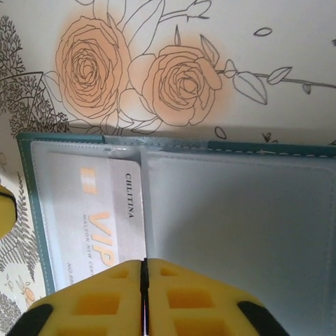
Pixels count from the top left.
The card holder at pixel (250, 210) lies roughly 4.1 cm from the fingertips.
